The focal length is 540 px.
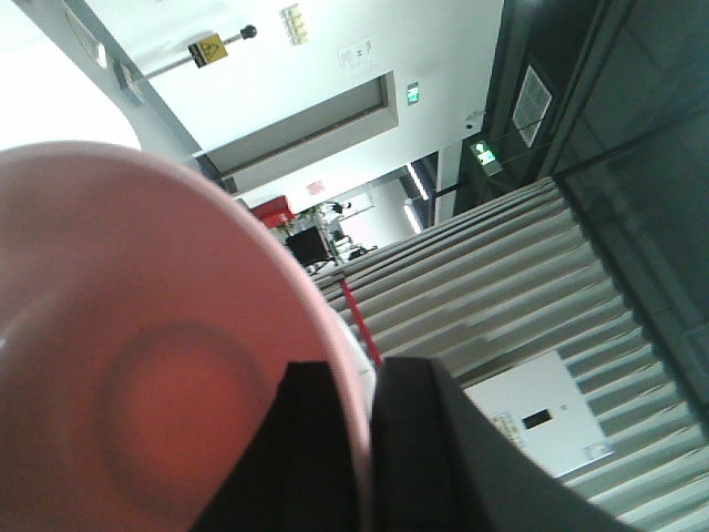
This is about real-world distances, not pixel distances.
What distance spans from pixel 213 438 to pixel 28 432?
0.05 m

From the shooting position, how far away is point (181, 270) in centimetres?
14.3

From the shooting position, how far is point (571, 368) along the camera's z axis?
127.89 inches

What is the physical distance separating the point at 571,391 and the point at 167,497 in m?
2.83

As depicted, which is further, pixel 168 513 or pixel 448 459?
pixel 168 513

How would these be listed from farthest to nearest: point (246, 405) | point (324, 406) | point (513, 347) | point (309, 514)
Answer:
point (513, 347) → point (246, 405) → point (324, 406) → point (309, 514)

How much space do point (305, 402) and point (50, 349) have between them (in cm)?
9.5

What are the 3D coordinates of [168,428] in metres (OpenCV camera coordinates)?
(-0.052, 0.050, 0.156)

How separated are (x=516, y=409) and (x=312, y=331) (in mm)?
2760

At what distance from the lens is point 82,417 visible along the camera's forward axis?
157mm

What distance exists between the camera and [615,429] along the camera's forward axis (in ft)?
10.12

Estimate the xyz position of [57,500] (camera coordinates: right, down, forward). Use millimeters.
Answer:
(-81, 68, 150)

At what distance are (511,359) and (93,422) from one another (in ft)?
11.15

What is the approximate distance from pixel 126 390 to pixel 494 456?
0.12 m

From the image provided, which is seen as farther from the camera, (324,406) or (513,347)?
(513,347)

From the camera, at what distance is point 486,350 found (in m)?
3.37

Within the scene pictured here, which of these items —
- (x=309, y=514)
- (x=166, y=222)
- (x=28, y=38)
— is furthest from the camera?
(x=28, y=38)

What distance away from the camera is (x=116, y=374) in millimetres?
158

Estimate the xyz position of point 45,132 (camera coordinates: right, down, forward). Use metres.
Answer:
(-0.285, -0.112, 0.514)

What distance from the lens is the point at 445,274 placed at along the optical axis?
3549 mm

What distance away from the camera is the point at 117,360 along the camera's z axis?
15.8cm

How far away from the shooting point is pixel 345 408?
0.09 meters

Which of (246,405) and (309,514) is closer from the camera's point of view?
(309,514)
